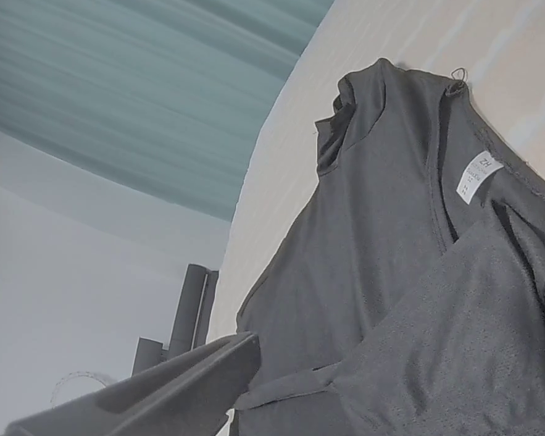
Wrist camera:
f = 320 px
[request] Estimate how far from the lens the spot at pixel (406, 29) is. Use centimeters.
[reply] approximately 33.1 centimeters
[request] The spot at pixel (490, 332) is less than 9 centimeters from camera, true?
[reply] no
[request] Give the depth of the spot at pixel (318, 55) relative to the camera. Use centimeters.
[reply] approximately 88.8 centimeters
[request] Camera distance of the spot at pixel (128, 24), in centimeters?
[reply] approximately 162.2 centimeters
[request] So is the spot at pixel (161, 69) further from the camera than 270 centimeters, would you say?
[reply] no
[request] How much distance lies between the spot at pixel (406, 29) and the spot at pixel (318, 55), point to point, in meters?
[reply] approximately 0.611 meters
